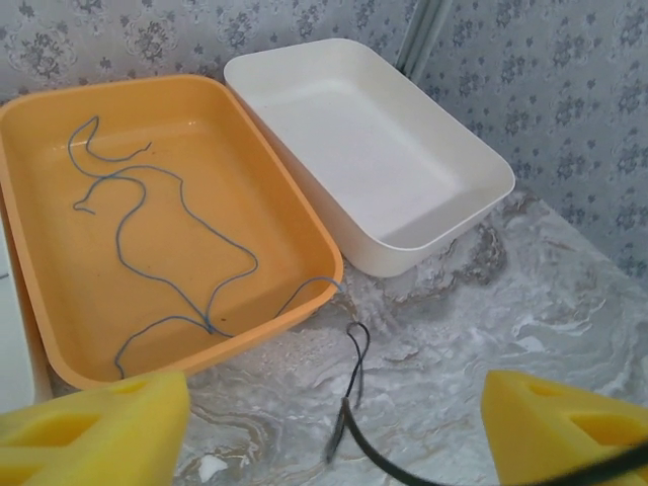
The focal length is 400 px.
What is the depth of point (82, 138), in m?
0.47
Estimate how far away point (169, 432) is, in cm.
8.5
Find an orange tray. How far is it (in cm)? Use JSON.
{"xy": [304, 218], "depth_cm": 41.1}
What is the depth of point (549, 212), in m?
0.60
